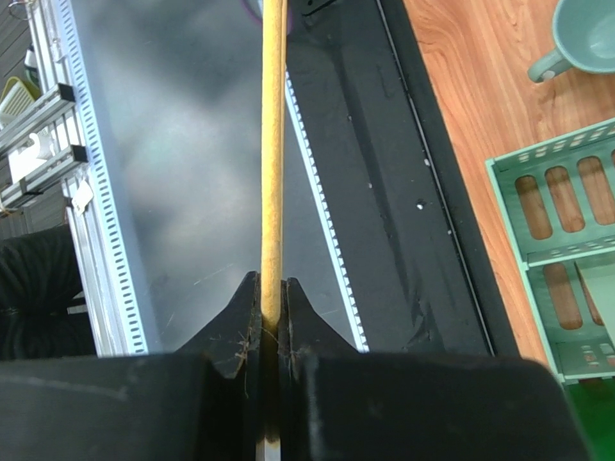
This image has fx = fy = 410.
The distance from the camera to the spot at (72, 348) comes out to 86.5 centimeters.
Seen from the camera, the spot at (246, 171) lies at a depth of 52.2 centimeters.
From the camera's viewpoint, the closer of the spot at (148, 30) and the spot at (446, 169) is the spot at (446, 169).
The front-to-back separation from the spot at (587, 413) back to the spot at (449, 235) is 8.4 centimeters.
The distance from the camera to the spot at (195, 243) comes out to 56.7 centimeters.
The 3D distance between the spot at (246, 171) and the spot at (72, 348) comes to 64.9 centimeters.
